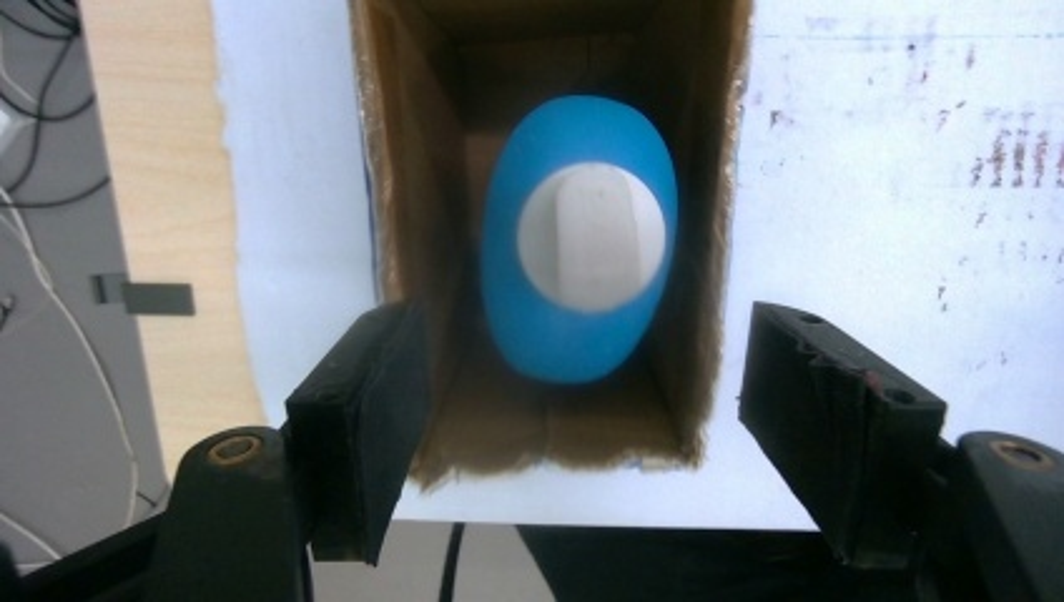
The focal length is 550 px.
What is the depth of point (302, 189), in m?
0.32
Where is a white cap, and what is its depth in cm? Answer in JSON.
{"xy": [593, 221], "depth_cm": 11.3}
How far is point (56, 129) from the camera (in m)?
0.93
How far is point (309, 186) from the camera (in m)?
0.32
